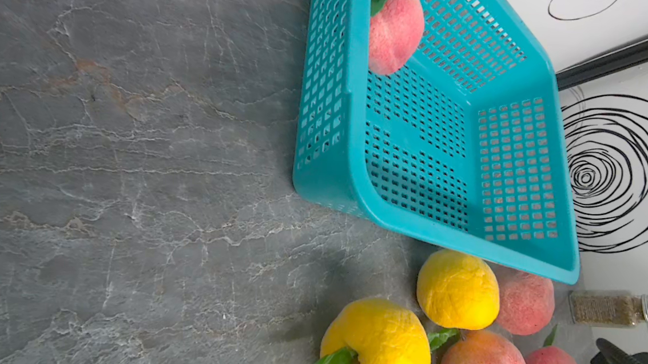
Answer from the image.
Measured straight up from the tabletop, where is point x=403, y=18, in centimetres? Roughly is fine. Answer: roughly 7 cm
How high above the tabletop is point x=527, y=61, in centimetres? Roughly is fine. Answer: roughly 9 cm
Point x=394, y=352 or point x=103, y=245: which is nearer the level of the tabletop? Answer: point x=103, y=245
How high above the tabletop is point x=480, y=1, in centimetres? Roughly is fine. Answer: roughly 9 cm
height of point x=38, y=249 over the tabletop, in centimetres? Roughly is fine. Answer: roughly 0 cm
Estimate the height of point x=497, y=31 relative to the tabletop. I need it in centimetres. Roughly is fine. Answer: roughly 8 cm
